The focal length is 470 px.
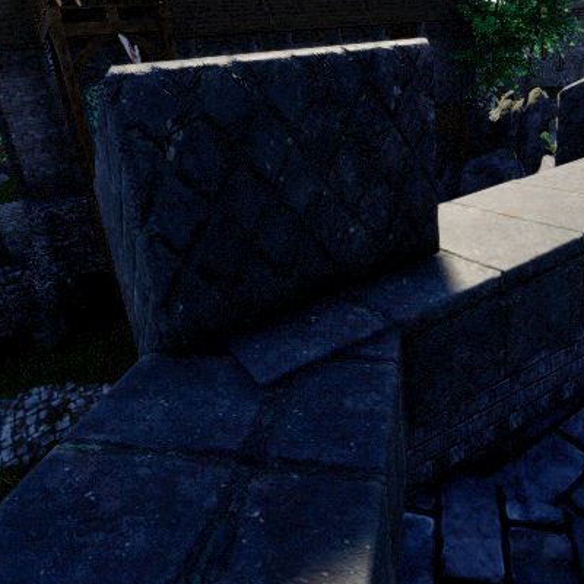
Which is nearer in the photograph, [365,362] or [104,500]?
[104,500]

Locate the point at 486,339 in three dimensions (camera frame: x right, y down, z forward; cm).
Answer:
(86, 20, 206)

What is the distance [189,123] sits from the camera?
1488mm

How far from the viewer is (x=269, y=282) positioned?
1843 millimetres

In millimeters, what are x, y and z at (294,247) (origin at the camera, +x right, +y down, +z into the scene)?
(13, -183, 1843)

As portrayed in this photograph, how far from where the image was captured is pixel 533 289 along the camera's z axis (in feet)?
6.96

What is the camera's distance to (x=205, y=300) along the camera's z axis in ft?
5.70

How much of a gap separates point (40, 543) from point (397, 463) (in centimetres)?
94

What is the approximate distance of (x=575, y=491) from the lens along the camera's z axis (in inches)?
87.5

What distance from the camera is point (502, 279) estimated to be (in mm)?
1984

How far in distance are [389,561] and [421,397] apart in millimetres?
797

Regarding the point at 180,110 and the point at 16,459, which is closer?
the point at 180,110

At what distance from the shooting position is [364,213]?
1.95 meters

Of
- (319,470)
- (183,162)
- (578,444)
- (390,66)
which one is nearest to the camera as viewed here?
(319,470)

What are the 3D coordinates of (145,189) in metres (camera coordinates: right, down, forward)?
(-0.47, -0.34, 1.50)

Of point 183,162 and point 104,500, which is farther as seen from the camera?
point 183,162

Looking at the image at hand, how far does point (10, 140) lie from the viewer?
66.0 ft

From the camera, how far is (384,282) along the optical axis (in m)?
2.05

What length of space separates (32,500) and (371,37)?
91.6 feet

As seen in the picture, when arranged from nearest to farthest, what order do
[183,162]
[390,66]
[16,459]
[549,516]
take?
[183,162], [390,66], [549,516], [16,459]

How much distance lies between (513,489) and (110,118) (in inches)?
91.8

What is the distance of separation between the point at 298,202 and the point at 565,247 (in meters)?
1.34

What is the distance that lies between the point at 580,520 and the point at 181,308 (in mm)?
1924
